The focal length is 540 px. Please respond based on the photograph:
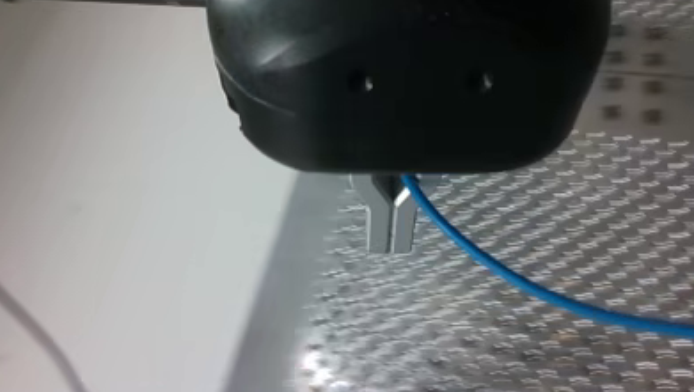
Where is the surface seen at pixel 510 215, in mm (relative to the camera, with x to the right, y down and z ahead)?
(127, 15, 419)

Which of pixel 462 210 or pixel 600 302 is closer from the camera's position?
pixel 600 302

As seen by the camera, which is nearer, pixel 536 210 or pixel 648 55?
pixel 536 210

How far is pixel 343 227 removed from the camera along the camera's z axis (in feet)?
1.463

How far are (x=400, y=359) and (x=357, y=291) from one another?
6.1 centimetres

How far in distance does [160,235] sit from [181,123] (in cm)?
13.8

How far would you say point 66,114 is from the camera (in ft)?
2.038

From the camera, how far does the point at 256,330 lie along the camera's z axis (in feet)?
1.373

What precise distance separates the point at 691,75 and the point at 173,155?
0.481m

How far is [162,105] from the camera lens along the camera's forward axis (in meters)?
0.606

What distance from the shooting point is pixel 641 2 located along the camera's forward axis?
49.3 cm

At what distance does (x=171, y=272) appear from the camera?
1.585ft

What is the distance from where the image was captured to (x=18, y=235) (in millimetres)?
539

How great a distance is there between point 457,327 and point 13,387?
0.374m

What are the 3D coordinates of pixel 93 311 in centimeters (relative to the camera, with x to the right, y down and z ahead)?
(-22.4, 10.2, 47.7)

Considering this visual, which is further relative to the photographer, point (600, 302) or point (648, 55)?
point (648, 55)

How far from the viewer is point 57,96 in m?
0.640
